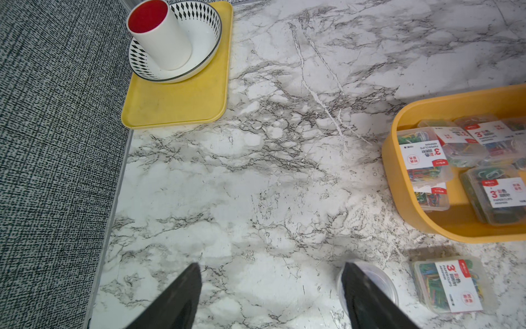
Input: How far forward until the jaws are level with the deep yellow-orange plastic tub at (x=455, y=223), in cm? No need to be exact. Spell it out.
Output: Twelve centimetres
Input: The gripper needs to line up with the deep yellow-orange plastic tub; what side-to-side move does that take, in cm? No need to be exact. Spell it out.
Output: Right twenty-five centimetres
